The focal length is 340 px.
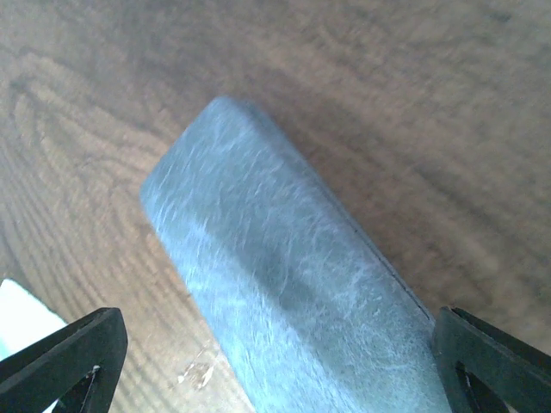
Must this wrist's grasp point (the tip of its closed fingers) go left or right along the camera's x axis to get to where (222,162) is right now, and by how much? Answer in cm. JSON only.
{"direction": "left", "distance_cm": 2.2}

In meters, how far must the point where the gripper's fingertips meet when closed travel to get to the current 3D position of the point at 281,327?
0.021

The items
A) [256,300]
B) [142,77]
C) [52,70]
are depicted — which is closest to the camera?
[256,300]

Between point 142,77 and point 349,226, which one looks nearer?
point 349,226

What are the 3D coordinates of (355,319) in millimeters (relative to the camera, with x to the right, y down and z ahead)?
(26, 35, 105)

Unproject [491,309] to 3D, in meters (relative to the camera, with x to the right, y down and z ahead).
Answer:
(0.077, 0.037, 0.118)

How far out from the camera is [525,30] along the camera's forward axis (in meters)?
0.121

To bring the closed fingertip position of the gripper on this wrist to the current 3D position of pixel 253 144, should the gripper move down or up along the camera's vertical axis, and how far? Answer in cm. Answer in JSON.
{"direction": "up", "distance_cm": 5.8}

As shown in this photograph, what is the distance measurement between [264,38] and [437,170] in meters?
0.109

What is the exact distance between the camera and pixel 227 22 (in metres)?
0.185

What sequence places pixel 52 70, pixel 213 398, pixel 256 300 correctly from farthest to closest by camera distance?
pixel 52 70
pixel 213 398
pixel 256 300

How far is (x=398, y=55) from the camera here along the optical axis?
0.141 metres

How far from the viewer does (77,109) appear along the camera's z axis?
0.241 meters

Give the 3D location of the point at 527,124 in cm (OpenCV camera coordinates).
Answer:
(9.0, -2.9, 11.8)

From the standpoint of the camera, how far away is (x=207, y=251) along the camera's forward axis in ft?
0.438

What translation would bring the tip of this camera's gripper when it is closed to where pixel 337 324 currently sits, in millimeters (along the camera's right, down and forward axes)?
(19, 3, 12)

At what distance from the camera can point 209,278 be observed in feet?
0.434

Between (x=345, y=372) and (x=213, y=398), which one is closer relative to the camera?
(x=345, y=372)

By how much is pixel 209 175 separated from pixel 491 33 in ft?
0.398

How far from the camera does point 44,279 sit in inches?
9.52

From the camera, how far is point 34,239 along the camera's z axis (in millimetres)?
252

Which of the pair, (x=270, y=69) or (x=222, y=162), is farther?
(x=270, y=69)

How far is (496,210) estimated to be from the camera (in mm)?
120

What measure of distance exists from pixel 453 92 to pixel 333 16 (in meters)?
0.066

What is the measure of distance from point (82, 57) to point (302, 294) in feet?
0.797

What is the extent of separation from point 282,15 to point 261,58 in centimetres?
2.4

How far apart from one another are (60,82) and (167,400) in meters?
0.238
